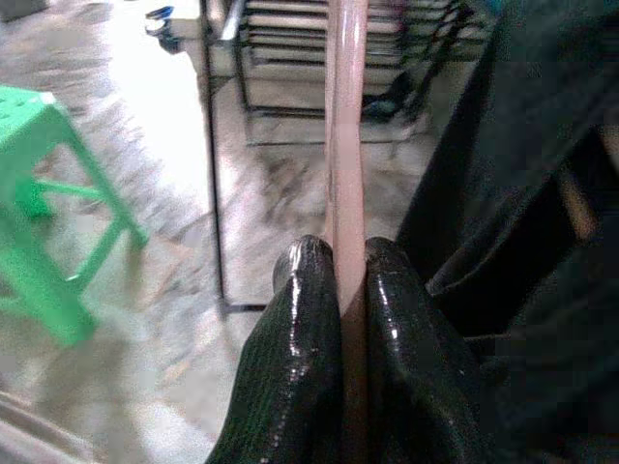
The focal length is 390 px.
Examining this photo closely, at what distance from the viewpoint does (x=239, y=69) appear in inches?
41.02

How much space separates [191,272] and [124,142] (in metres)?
0.53

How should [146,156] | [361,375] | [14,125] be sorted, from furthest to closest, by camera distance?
[146,156] > [14,125] > [361,375]

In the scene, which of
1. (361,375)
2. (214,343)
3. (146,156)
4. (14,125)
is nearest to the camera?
(361,375)

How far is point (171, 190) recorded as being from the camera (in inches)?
41.11

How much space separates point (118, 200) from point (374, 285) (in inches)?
34.54

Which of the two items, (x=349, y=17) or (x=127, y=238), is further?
(x=127, y=238)

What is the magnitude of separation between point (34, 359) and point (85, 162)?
401 millimetres

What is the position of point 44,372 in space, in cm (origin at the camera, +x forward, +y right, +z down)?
(75.6, -51.4, 27.8)

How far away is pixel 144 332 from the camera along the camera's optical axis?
31.48 inches

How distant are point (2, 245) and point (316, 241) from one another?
0.68m

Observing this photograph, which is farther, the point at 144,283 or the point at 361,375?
the point at 144,283

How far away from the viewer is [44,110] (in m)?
0.63

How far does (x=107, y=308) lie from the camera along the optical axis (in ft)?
2.72

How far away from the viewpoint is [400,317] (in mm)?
64

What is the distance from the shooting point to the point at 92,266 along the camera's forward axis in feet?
2.55

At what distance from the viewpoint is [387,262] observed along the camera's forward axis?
0.07 metres

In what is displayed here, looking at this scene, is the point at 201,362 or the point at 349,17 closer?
the point at 349,17

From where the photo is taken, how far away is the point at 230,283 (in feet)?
2.88

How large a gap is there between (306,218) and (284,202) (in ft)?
0.26

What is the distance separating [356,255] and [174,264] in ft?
2.91

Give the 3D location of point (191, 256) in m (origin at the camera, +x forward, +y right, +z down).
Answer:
(0.914, -0.276, 0.066)

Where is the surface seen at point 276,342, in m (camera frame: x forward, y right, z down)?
(0.061, -0.005, 0.018)
